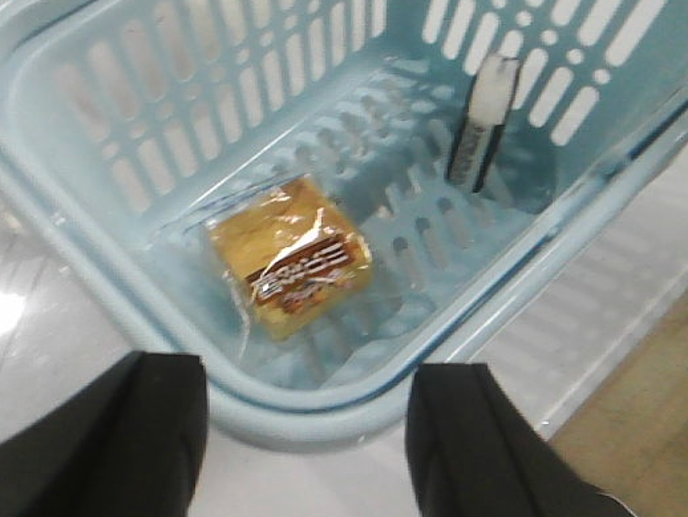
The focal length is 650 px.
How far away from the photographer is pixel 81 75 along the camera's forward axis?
297 millimetres

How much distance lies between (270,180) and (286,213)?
70 mm

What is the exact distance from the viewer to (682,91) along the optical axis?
264 mm

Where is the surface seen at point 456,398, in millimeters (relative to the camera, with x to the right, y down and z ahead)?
(17, 22, 102)

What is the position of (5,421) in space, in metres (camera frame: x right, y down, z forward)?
(-0.197, 0.095, 0.375)

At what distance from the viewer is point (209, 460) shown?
37.5cm

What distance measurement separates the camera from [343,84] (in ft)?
1.535

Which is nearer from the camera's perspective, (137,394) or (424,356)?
(137,394)

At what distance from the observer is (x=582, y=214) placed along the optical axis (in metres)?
0.237

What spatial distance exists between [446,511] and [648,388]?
1.261 meters

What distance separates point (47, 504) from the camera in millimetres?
73

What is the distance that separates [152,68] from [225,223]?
0.095 meters

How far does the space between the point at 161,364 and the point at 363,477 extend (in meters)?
0.288

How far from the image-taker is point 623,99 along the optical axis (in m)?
0.378

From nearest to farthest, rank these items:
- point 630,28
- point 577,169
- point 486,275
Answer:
1. point 486,275
2. point 630,28
3. point 577,169

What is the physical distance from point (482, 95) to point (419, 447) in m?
0.313

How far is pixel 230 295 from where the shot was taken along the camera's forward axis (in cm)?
40.7

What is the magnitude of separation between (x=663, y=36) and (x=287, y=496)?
314 mm

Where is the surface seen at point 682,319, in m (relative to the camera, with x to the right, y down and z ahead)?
(0.634, 0.114, 1.264)

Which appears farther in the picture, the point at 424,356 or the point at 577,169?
the point at 577,169

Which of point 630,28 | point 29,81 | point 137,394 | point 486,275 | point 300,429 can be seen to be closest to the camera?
point 137,394

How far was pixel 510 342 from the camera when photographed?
1.352 feet

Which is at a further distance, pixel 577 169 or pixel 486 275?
pixel 577 169
